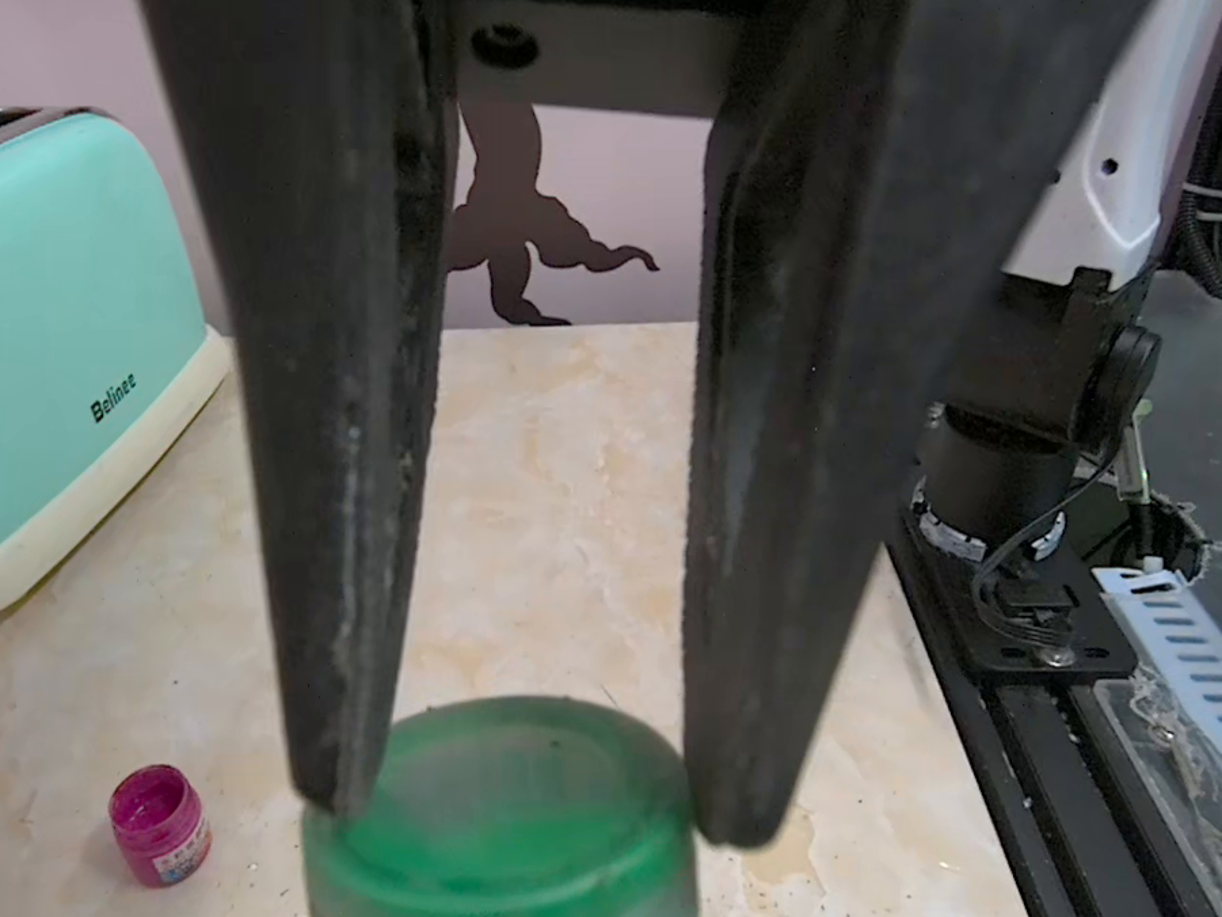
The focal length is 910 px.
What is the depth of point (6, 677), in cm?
46.0
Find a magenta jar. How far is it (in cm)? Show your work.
Position in the image: (159, 824)
Opposite edges: (134, 772), (186, 877)
Span in pixels = sqrt((186 - 134)^2 + (877 - 772)^2) = 117 px
Physical span ≈ 4.4 cm
Depth = focal length * physical span / span in pixels = 910 * 4.4 / 117 = 34.2 cm
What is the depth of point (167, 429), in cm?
59.3
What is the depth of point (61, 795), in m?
0.40
